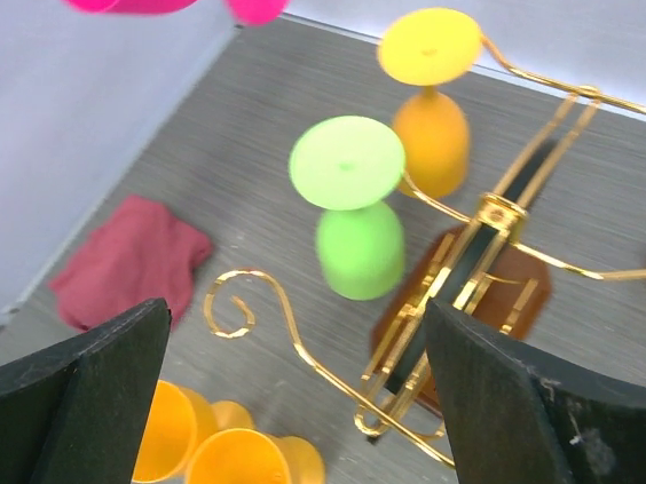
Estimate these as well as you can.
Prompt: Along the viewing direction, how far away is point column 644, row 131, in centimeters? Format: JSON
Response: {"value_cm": 56.5}

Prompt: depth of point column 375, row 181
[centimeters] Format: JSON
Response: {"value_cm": 29.4}

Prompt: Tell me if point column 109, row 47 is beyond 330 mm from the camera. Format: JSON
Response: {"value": true}

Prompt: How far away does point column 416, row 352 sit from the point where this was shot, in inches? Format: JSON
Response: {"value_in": 9.7}

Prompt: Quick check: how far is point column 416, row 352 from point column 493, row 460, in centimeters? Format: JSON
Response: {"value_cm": 15.2}

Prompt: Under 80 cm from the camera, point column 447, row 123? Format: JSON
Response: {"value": true}

